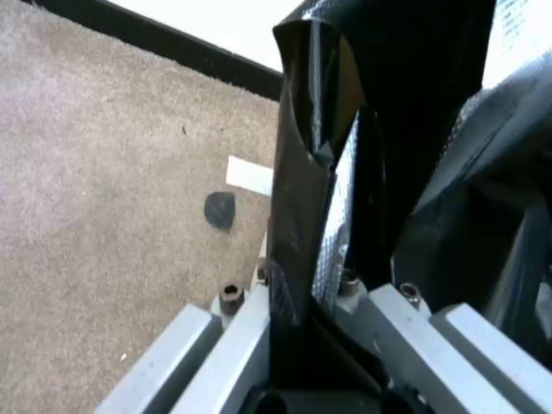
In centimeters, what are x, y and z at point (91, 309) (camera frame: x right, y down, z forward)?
(-22.9, 9.3, 34.9)

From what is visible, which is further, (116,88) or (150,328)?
(116,88)

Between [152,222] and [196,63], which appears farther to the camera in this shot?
[196,63]

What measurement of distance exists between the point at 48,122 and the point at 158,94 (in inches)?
6.97

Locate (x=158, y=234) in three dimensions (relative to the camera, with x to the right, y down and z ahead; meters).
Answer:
(-0.168, 0.027, 0.408)

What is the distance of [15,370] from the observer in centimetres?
30.8

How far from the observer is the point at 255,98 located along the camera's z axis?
2.021 ft

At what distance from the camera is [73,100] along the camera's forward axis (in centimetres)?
46.7

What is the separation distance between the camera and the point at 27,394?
30.2 centimetres

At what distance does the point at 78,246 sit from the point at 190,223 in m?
0.146

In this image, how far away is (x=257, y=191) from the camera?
1.638 feet

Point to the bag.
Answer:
(313,190)

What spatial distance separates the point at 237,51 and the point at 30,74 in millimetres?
359

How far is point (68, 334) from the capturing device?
33.3 cm

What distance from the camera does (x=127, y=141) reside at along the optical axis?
463 mm

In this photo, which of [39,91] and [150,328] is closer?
[150,328]

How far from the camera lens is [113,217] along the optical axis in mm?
400

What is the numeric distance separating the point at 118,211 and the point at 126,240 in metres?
0.038
